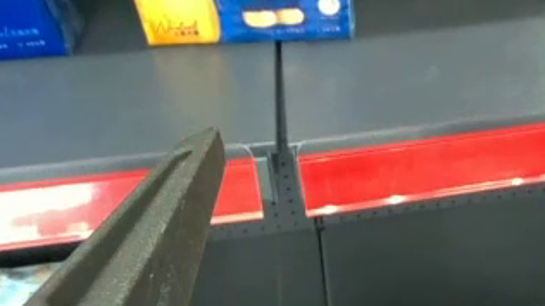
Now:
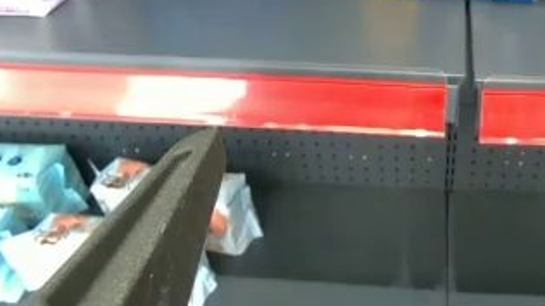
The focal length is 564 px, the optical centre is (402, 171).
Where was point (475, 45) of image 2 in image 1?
[287, 101]
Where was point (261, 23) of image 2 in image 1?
[19, 111]
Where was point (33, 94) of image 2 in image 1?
out of view
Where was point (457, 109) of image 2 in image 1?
[273, 184]
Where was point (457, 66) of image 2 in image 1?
[269, 132]
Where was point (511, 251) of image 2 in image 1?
[393, 283]
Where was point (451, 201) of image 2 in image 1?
[323, 240]
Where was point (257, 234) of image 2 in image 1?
out of view
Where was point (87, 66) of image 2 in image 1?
out of view
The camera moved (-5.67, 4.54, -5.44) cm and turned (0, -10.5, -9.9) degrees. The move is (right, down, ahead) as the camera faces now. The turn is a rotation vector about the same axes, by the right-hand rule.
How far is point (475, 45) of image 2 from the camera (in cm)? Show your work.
Match in image 1: (287, 101)
Lens distortion: small
Corrected for the turn = (287, 101) rotated by (0, 10.5, 9.9) degrees = (405, 93)
Disparity in x = 405 − 475 = -70 px
Pixels from centre = 405 − 402 = 3 px
Depth = (focal length × move right − pixels from centre × move ahead) / disparity = (564 × (-5.67) − 3 × (-5.44)) / (-70) = (-3197.88 − (-16.32)) / (-70) = -3181.56 / (-70) = 45.5 cm
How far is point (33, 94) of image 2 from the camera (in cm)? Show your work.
Match in image 1: out of view, so can't triangulate
Depth ≈ 43.8 cm
